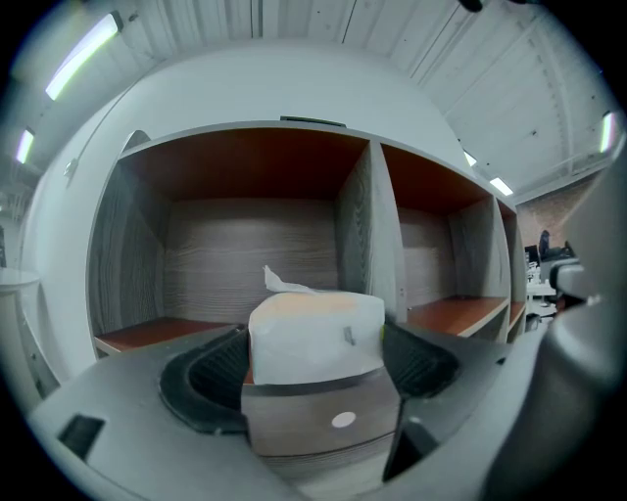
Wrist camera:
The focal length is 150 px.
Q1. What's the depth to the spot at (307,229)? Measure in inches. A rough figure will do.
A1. 9in.

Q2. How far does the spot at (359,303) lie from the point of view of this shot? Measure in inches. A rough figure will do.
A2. 3in.

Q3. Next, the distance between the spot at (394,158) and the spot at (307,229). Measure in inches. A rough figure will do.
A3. 6in.

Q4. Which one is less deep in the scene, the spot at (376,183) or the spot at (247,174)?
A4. The spot at (376,183).

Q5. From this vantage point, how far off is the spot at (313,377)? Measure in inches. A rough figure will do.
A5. 3in.

